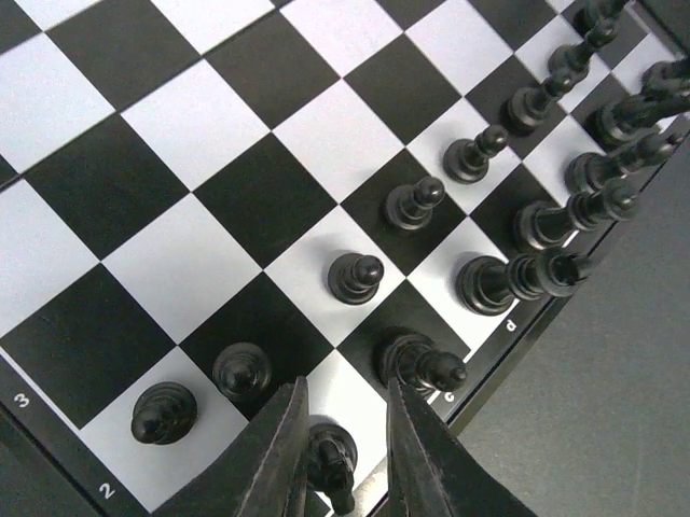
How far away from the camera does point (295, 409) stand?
3.24 inches

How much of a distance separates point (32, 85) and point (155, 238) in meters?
0.057

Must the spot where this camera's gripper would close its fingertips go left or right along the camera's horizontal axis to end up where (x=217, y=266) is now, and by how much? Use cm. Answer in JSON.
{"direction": "left", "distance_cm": 3.8}

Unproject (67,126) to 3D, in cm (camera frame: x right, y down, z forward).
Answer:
(-8.0, -3.9, 12.0)

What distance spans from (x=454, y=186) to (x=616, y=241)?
6.9 centimetres

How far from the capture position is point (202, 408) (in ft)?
0.376

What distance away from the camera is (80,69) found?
124 mm

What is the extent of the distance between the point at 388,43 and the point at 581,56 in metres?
0.072

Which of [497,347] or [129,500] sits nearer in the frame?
[129,500]

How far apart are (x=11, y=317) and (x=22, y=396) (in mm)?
21

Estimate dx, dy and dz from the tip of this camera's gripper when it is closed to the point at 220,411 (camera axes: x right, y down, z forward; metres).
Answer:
(-0.035, 0.008, 0.020)

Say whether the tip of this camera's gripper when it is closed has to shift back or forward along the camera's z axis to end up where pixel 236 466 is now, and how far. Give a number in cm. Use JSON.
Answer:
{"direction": "back", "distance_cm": 3.7}

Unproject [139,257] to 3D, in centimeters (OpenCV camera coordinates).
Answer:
(-5.8, -0.1, 11.8)

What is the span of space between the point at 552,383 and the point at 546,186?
73 mm

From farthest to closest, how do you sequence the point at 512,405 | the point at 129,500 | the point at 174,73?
the point at 512,405 → the point at 174,73 → the point at 129,500

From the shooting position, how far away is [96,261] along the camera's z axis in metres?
0.116

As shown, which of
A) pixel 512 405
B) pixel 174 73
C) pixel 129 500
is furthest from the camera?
pixel 512 405

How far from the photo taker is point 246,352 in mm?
113

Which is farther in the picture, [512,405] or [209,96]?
[512,405]

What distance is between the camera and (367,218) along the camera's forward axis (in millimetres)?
134

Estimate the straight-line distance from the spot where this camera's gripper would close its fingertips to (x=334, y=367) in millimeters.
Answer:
29

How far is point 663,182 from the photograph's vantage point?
182 millimetres

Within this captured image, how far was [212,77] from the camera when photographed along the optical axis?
0.132m

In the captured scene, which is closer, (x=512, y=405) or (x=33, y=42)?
(x=33, y=42)

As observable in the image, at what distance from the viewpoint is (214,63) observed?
0.436ft

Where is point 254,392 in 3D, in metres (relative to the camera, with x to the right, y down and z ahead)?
(-0.025, 0.035, 0.114)

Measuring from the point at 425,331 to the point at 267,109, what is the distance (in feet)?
0.282
